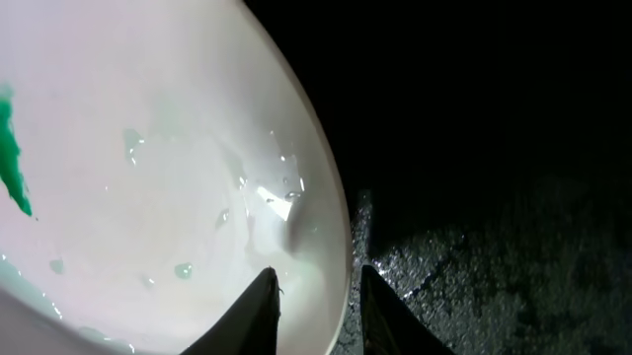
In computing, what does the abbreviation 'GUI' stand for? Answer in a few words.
Graphical user interface

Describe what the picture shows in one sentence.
A shiny white plate with a few greenish marks lies on a dark speckled surface, with two black gripper fingers at the bottom edge.

How far does the TCP still need to travel forward to reach the level of the white plate located at 149,148, in cm?
About 2.8 centimetres, forward only.

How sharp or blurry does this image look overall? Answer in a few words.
Somewhat soft and blurry

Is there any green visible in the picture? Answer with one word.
Yes

What would it take, sideways and vertically, for the arm to point at the white plate located at 149,148, in cm?
5.4 centimetres left and 3.5 centimetres up.

